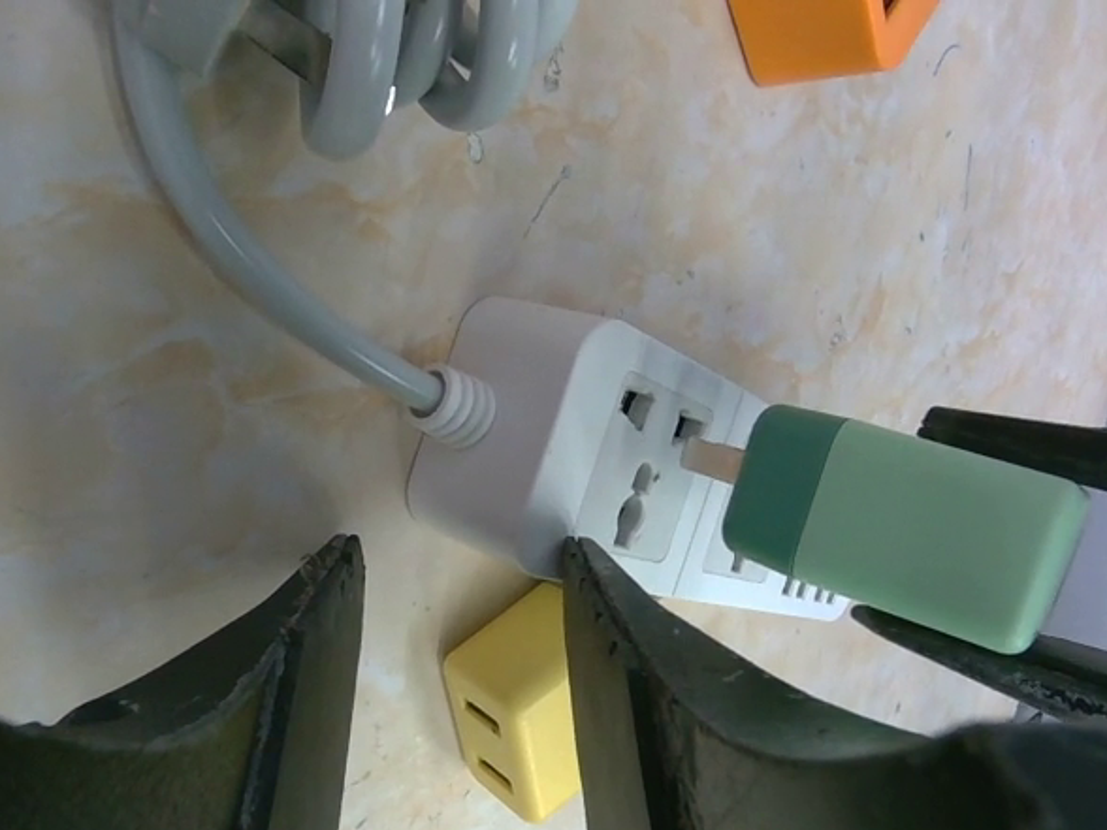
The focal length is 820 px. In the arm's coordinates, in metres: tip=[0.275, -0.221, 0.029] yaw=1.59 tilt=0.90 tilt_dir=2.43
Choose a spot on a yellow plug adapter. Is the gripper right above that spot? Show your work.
Yellow plug adapter: pixel (505, 676)
Going straight down, the gripper lands at: (461, 557)
Offset right in the image ≈ 0.013 m
Offset up in the image ≈ -0.030 m
Image right, in the arm's axes = (cos(yaw), sin(yaw)) = (cos(1.59), sin(1.59)) = (-0.019, 1.000)
Image up, in the arm's axes = (-sin(yaw), cos(yaw)) = (-1.000, -0.019)
Move = offset right × image right + offset up × image up = 0.013 × (-0.019, 1.000) + (-0.030) × (-1.000, -0.019) = (0.030, 0.014) m
Target = tip + move = (0.275, -0.221) + (0.030, 0.014) = (0.305, -0.207) m
Distance to move = √(0.030² + 0.014²) = 0.033 m
Lined up (within 0.02 m)? 0.033 ≥ 0.02, so no
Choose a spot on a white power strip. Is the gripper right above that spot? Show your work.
White power strip: pixel (573, 471)
Going straight down, the gripper lands at: (461, 557)
Offset right in the image ≈ 0.014 m
Offset up in the image ≈ 0.017 m
Image right, in the arm's axes = (cos(yaw), sin(yaw)) = (cos(1.59), sin(1.59)) = (-0.019, 1.000)
Image up, in the arm's axes = (-sin(yaw), cos(yaw)) = (-1.000, -0.019)
Move = offset right × image right + offset up × image up = 0.014 × (-0.019, 1.000) + 0.017 × (-1.000, -0.019) = (-0.017, 0.014) m
Target = tip + move = (0.275, -0.221) + (-0.017, 0.014) = (0.258, -0.207) m
Distance to move = √((-0.017)² + 0.014²) = 0.022 m
Lined up (within 0.02 m)? 0.022 ≥ 0.02, so no
